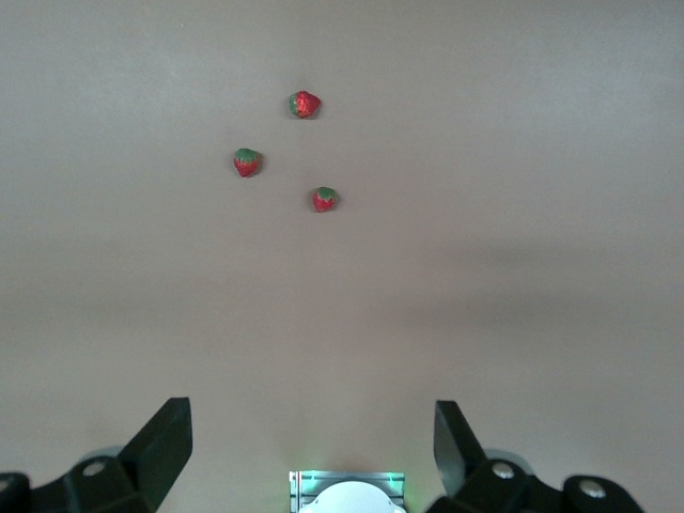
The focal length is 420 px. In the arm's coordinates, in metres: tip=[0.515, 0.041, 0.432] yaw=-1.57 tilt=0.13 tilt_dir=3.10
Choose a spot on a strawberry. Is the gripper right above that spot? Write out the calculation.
Strawberry: pixel (305, 104)
Spot straight below the gripper: (335, 225)
Offset right in the image ≈ -0.036 m
Offset up in the image ≈ 0.160 m
Image right, in the arm's axes = (cos(yaw), sin(yaw)) = (cos(-1.57), sin(-1.57)) = (0.001, -1.000)
Image up, in the arm's axes = (-sin(yaw), cos(yaw)) = (1.000, 0.001)
Move = offset right · image right + offset up · image up = -0.036 · (0.001, -1.000) + 0.160 · (1.000, 0.001) = (0.160, 0.036) m
Goal = tip + move = (0.515, 0.041) + (0.160, 0.036) = (0.675, 0.077) m
Distance to move = √(0.160² + 0.036²) = 0.164 m
Lined up (within 0.02 m)? 0.164 ≥ 0.02, so no
